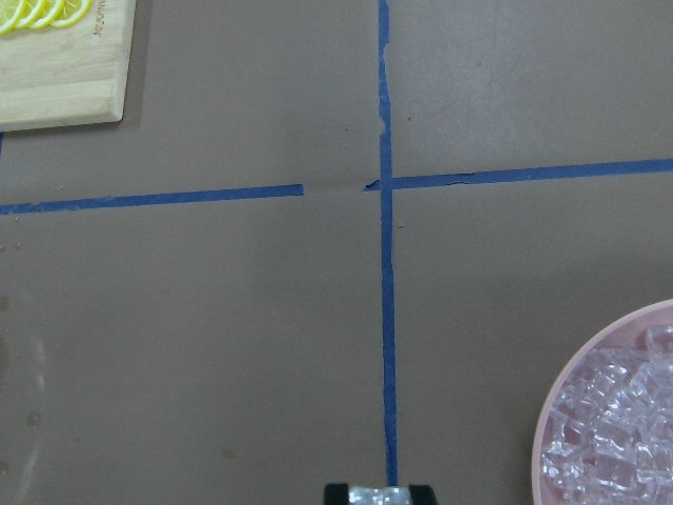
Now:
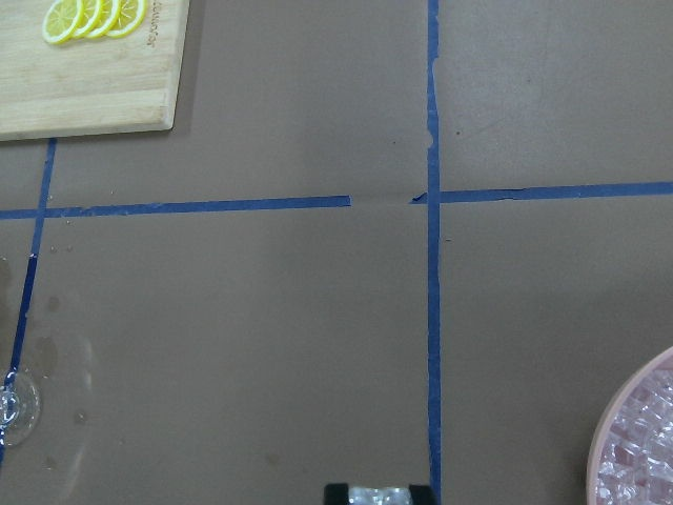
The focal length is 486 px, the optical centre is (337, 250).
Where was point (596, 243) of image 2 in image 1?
[546, 225]
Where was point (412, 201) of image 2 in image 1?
[365, 188]
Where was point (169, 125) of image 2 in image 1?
[118, 117]
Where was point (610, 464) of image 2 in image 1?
[559, 443]
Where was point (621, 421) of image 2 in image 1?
[569, 400]
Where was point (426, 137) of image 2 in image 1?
[378, 123]
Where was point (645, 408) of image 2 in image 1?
[590, 387]
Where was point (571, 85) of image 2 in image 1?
[520, 68]
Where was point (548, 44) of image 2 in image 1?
[497, 27]
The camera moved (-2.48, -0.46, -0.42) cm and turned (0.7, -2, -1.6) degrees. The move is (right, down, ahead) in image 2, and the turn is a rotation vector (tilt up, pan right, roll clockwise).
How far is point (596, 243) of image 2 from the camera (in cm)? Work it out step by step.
Same point in image 1: (546, 225)
Lens distortion: small
Without the rotation = (546, 225) rotated by (-0.7, 2, 1.6) degrees = (567, 237)
Disparity in x = 567 - 596 = -29 px
Pixels from centre = 567 - 337 = 230 px
Depth = (focal length * move right - pixels from centre * move ahead) / disparity = (486 * (-2.48) - 230 * (-0.42)) / (-29) = (-1205.28 - (-96.6)) / (-29) = -1108.68 / (-29) = 38.2 cm
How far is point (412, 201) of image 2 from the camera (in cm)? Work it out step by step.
Same point in image 1: (365, 188)
Lens distortion: small
Without the rotation = (365, 188) rotated by (-0.7, 2, 1.6) degrees = (384, 195)
Disparity in x = 384 - 412 = -28 px
Pixels from centre = 384 - 337 = 47 px
Depth = (focal length * move right - pixels from centre * move ahead) / disparity = (486 * (-2.48) - 47 * (-0.42)) / (-28) = (-1205.28 - (-19.74)) / (-28) = -1185.54 / (-28) = 42.3 cm
